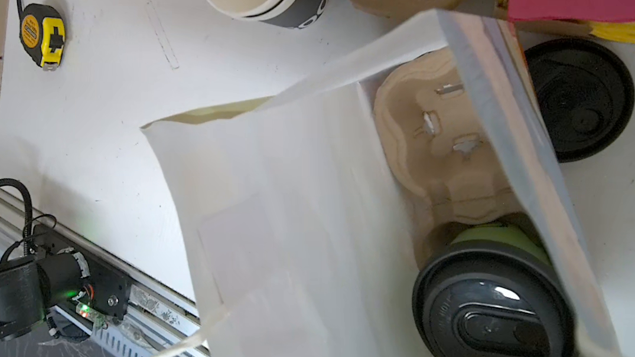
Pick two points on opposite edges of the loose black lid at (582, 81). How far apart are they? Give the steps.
Real span ≈ 8.2 cm
Endpoints: (569, 38), (603, 149)
Apparent span = sqrt((603 - 569)^2 + (149 - 38)^2) = 116 px
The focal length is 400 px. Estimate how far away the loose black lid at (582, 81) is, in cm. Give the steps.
Distance = focal length * real span / apparent span = 400 * 8.2 / 116 = 28.3 cm
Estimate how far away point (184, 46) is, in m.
0.48
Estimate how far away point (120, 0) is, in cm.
51.9
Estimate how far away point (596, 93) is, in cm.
28.8
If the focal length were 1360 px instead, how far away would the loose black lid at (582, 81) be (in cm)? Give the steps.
Distance = focal length * real span / apparent span = 1360 * 8.2 / 116 = 96.1 cm
